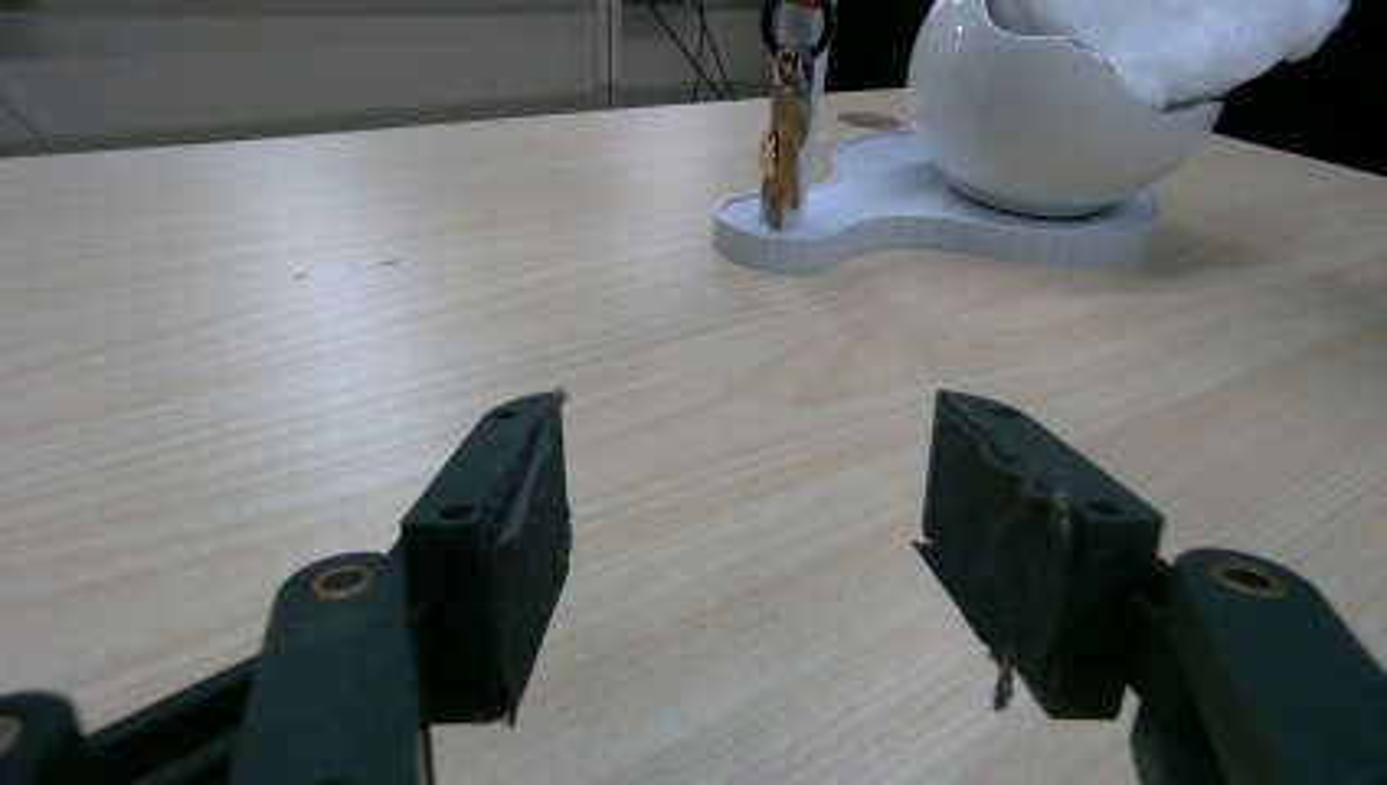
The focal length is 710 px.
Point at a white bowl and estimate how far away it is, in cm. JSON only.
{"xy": [1048, 142], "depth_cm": 29.1}
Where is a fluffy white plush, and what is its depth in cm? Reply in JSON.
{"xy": [1185, 47], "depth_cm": 28.7}
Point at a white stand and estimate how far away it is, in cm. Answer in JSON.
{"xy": [888, 204], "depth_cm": 33.2}
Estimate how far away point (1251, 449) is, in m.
0.215
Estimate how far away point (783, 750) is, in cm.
12.7
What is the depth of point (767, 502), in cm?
18.2
